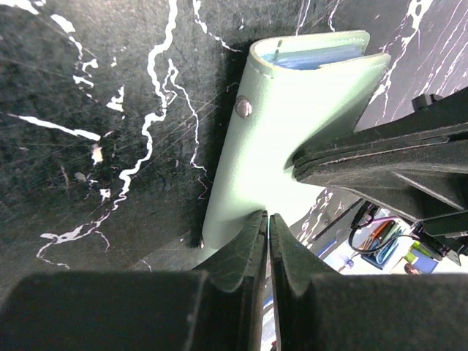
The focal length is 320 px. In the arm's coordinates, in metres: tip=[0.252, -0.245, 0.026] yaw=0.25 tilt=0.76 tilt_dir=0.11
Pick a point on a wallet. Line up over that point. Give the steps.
Wallet: pixel (312, 77)
Going straight down, the gripper lands at: (245, 195)
Error right in the picture: about 0.020 m
Error up in the picture: about 0.069 m
Picture right, in the arm's axes = (cos(yaw), sin(yaw)) = (cos(0.25), sin(0.25)) = (0.969, 0.247)
Picture up, in the arm's axes = (-sin(yaw), cos(yaw)) = (-0.247, 0.969)
Move = error right * picture right + error up * picture up = 0.020 * (0.969, 0.247) + 0.069 * (-0.247, 0.969) = (0.002, 0.072) m
Goal = tip + move = (0.252, -0.245) + (0.002, 0.072) = (0.254, -0.173) m
Distance to move = sqrt(0.002^2 + 0.072^2) = 0.072 m
Lined up to begin with (within 0.02 m)? 0.072 >= 0.02, so no
